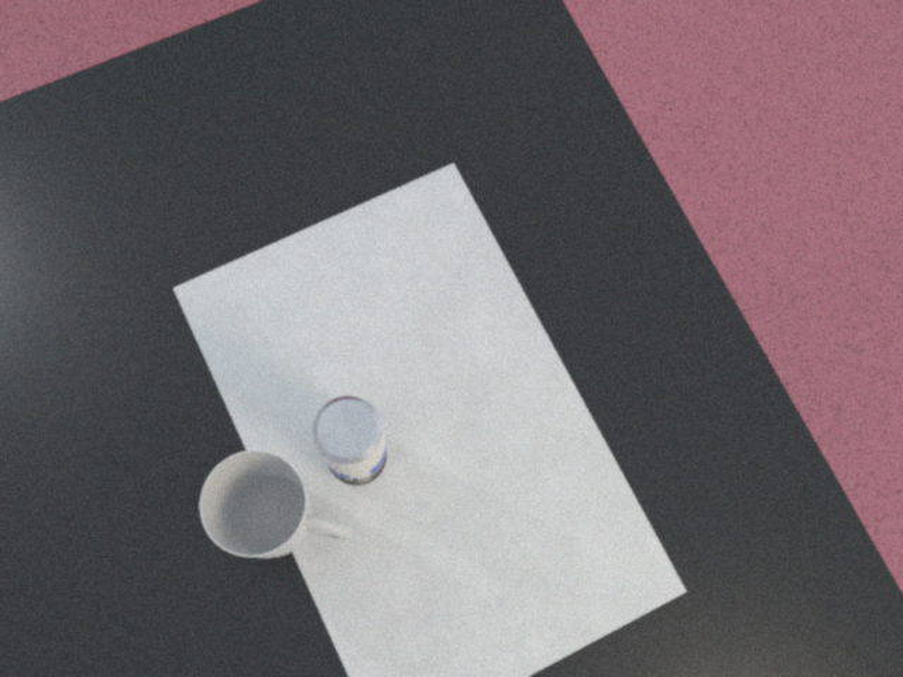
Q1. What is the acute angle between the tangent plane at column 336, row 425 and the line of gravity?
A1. 90 deg

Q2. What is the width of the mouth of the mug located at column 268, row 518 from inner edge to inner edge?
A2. 8 centimetres

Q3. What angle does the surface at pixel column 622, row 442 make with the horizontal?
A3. 0 deg

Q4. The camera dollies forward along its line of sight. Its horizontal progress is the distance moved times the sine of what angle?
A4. 16 deg

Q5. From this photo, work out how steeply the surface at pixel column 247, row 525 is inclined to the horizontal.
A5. 0 deg

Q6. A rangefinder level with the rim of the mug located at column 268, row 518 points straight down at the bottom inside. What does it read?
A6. 10 centimetres

